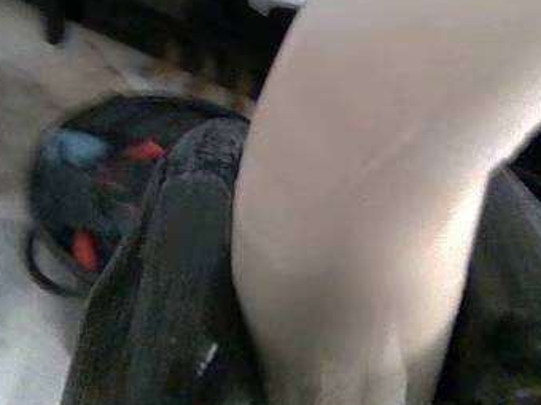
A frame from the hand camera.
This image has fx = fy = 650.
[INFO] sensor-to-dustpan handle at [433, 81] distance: 2.7 inches
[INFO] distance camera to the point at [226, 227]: 2.6 inches
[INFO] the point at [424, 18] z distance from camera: 2.7 inches
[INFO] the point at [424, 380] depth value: 2.6 inches
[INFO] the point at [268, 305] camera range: 2.5 inches
